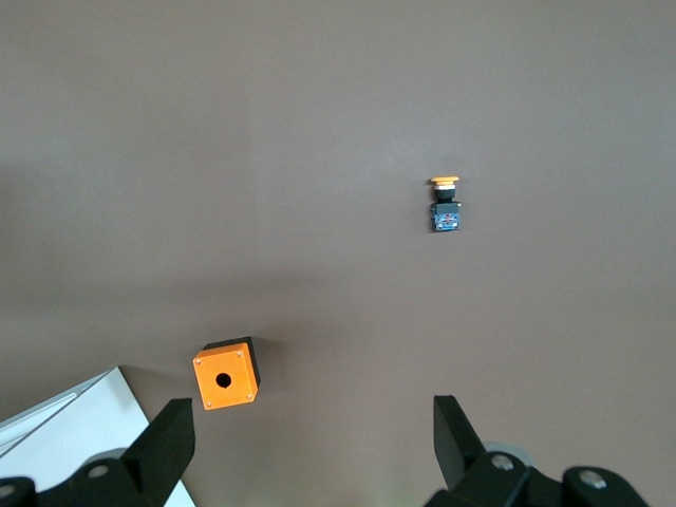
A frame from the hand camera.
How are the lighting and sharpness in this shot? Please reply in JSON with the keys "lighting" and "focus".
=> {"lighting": "soft and fairly even, with faint shadows", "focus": "mostly sharp"}
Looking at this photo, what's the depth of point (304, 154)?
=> 594 mm.
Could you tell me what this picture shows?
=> Two black gripper fingers reach in from the bottom of the view over a plain grey-brown surface holding an orange block with a dark hole, a small blue and black part with a yellow top, and a white panel-like object in the corner.
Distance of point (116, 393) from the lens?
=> 590 mm.
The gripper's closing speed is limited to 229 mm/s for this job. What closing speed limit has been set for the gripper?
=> The gripper's closing speed is limited to 229 mm/s.
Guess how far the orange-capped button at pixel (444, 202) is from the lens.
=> 583 mm.
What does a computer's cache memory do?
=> It keeps frequently used data close to the processor so it can be reached more quickly.
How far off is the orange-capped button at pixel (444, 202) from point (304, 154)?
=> 212 mm.
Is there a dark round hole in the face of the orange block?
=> Yes, there is.
